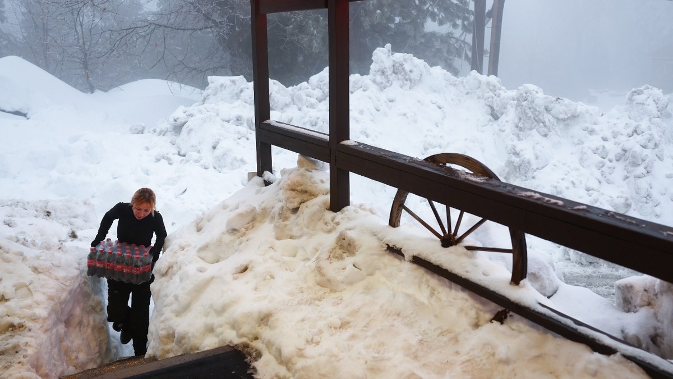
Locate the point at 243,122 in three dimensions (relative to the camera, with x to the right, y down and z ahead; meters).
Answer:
(-1.94, -1.40, 10.20)

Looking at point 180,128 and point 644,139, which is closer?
point 644,139

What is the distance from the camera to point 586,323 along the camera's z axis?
2.41 m

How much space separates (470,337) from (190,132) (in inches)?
339

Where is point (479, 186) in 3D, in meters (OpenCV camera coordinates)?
(0.73, -0.01, 2.52)

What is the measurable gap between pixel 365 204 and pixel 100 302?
260cm

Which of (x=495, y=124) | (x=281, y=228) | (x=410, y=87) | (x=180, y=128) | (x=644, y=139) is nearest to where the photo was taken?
(x=644, y=139)

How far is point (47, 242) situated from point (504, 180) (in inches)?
172

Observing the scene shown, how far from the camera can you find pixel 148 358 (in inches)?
130

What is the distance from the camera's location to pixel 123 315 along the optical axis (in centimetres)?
432

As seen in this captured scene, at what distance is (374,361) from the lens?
238 cm

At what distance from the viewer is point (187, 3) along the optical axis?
466 inches

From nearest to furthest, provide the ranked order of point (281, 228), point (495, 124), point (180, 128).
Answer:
point (281, 228) < point (495, 124) < point (180, 128)

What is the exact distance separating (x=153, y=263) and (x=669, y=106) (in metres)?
3.87

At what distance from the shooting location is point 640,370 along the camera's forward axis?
193 cm

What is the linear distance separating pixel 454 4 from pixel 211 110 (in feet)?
22.6

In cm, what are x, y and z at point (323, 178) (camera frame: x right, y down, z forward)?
(-11, -9, 402)

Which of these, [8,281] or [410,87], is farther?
[410,87]

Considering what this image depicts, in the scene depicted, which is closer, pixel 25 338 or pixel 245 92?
pixel 25 338

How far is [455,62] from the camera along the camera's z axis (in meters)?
5.37

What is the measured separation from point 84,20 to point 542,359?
12.9 m

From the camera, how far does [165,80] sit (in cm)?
1292

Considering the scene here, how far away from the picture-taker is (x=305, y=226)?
361cm
